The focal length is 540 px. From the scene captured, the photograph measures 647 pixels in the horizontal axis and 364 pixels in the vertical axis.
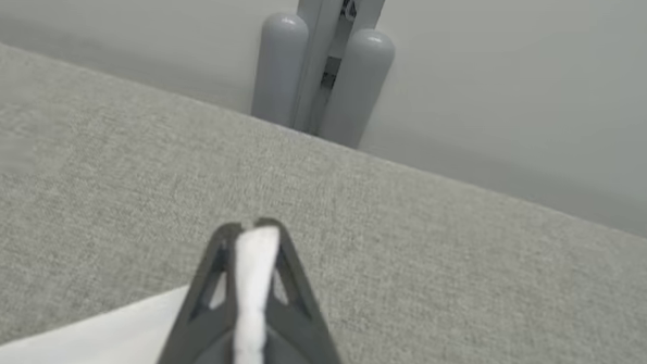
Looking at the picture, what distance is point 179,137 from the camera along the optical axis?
0.18m

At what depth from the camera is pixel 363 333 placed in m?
0.15

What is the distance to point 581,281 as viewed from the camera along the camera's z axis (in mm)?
181

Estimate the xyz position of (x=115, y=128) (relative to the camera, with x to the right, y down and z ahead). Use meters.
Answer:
(-0.073, -0.019, 0.179)

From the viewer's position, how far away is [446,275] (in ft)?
0.55

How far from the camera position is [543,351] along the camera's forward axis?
159 millimetres

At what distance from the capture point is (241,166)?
0.18 meters

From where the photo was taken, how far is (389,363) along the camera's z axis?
143 millimetres

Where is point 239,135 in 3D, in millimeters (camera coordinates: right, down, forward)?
(-30, -17, 189)

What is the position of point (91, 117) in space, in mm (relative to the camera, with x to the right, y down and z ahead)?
(-82, -23, 179)

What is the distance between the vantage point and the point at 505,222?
0.19 m

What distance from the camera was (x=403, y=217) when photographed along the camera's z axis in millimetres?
180
